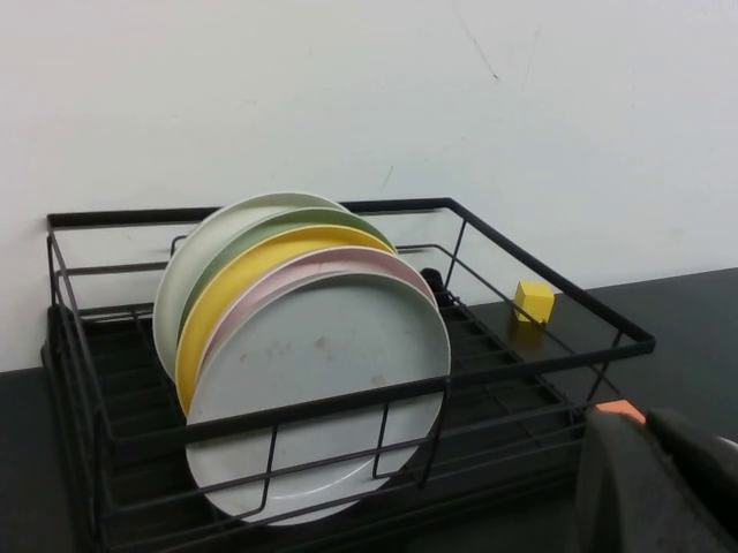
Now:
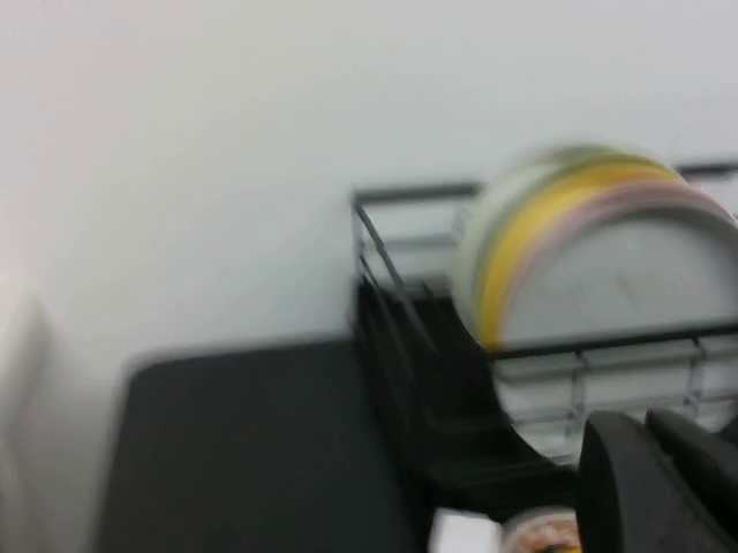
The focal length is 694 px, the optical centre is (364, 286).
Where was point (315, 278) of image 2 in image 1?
[0, 306]
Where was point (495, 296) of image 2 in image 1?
[194, 358]
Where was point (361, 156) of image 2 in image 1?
[58, 174]
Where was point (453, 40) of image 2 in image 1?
[167, 62]
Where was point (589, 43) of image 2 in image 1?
[310, 83]
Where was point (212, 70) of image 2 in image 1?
out of view
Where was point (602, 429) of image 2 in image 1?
on the gripper
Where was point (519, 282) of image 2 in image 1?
[218, 348]
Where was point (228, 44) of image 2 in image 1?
out of view
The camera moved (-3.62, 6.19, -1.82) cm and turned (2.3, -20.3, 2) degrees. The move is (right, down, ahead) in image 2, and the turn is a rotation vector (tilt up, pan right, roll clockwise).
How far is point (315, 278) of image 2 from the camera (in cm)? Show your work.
In image 1: (0, 306)
Lens distortion: small
Without the rotation = (0, 306) rotated by (-2.3, 20.3, -2) degrees = (275, 338)
Parallax in y = 338 - 278 = 60 px
Pixels from centre = 338 - 286 = 52 px
Depth = (focal length * move down - pixels from centre * move ahead) / parallax = (694 * 6.19 - 52 * (-1.82)) / 60 = (4295.86 - (-94.64)) / 60 = 4390.5 / 60 = 73.2 cm
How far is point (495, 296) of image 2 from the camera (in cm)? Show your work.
In image 1: (194, 358)
Lens distortion: small
Without the rotation = (194, 358) rotated by (-2.3, 20.3, -2) degrees = (446, 386)
Parallax in y = 386 - 296 = 90 px
Pixels from centre = 386 - 286 = 100 px
Depth = (focal length * move down - pixels from centre * move ahead) / parallax = (694 * 6.19 - 100 * (-1.82)) / 90 = (4295.86 - (-182)) / 90 = 4477.86 / 90 = 49.8 cm
